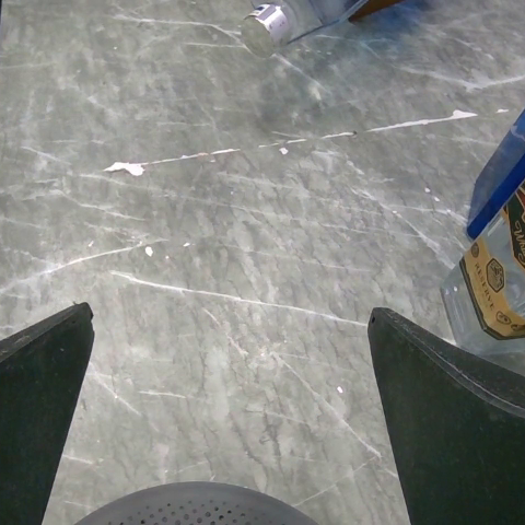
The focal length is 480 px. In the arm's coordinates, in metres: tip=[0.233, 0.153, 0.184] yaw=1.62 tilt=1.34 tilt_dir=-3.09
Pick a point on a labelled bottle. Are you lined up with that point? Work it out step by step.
Labelled bottle: pixel (273, 33)
Spot straight below the gripper: (242, 414)
Gap right in the image ~ 0.024 m
Gap up in the image ~ 0.261 m
Image right, in the arm's axes = (cos(yaw), sin(yaw)) = (cos(1.62), sin(1.62)) = (-0.049, 0.999)
Image up, in the arm's axes = (-sin(yaw), cos(yaw)) = (-0.999, -0.049)
Move = gap right * image right + gap up * image up = 0.024 * (-0.049, 0.999) + 0.261 * (-0.999, -0.049) = (-0.262, 0.011) m
New position = tip + move = (0.233, 0.153) + (-0.262, 0.011) = (-0.029, 0.164) m
Length of the move = sqrt((-0.262)**2 + 0.011**2) = 0.262 m
Lined up (within 0.02 m)? 0.262 >= 0.02, so no
